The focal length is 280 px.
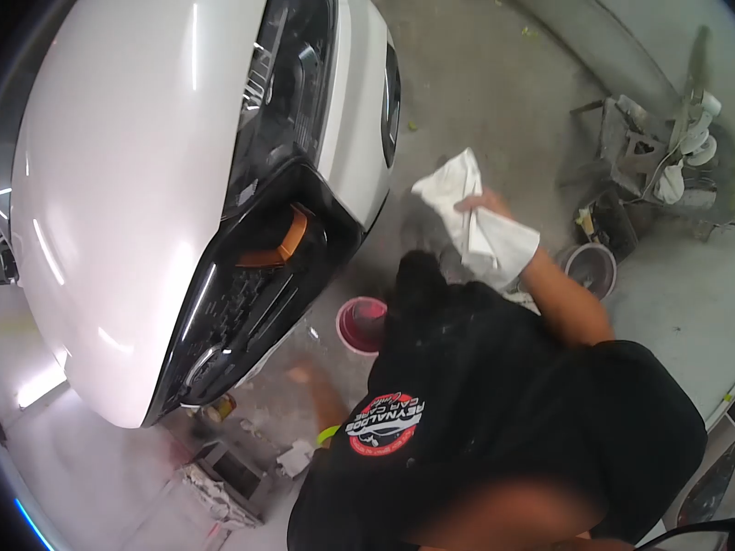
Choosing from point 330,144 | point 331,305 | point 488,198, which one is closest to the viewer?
point 488,198

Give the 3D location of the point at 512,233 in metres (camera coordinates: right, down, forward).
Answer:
(0.206, -0.062, 0.364)

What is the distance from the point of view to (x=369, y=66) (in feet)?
1.465

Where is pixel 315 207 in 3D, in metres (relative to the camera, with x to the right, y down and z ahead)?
(-0.096, -0.125, 0.507)

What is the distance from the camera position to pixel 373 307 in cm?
138.7

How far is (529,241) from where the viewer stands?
35.9 centimetres

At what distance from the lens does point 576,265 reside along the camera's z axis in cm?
99.0

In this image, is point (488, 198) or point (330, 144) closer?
point (488, 198)

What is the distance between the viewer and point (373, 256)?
4.605 feet

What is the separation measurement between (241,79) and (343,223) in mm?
361

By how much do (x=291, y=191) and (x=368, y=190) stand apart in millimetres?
183

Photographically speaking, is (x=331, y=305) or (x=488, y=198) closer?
(x=488, y=198)

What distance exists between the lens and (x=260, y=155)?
0.330 metres

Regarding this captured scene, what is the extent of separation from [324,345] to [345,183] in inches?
51.18

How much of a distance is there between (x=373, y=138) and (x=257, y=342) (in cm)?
58.4

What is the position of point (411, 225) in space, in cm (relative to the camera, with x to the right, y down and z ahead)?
(19.8, -23.2, 127.5)

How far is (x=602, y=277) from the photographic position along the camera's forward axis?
3.019 feet

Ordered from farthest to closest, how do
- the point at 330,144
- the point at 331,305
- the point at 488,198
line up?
1. the point at 331,305
2. the point at 330,144
3. the point at 488,198

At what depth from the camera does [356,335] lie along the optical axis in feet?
4.387

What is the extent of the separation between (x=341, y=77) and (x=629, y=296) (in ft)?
4.103

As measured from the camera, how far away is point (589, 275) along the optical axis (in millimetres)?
964

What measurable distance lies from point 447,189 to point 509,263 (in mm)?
149
